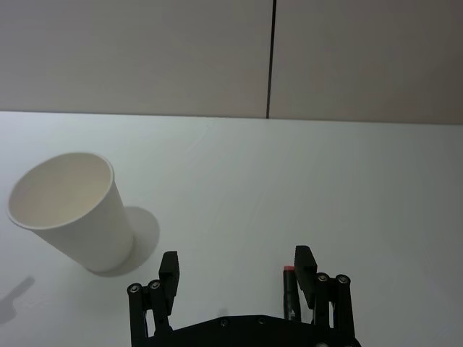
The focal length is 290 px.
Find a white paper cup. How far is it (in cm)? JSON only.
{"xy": [71, 210], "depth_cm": 29.8}
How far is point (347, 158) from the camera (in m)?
0.423
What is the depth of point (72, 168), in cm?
28.4
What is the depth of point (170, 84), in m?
0.452
